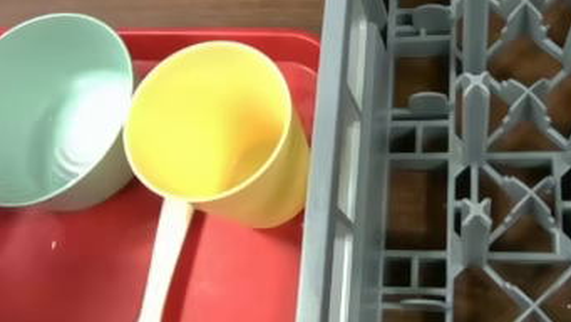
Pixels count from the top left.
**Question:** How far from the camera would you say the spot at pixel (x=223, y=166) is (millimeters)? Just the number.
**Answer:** 312

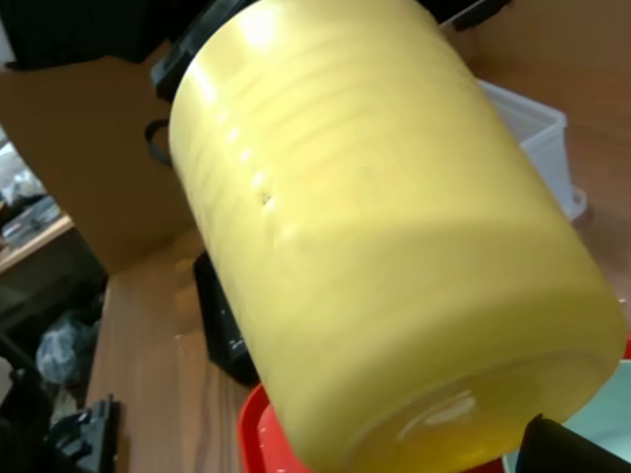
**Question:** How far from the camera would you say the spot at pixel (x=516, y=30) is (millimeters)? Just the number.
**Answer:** 833

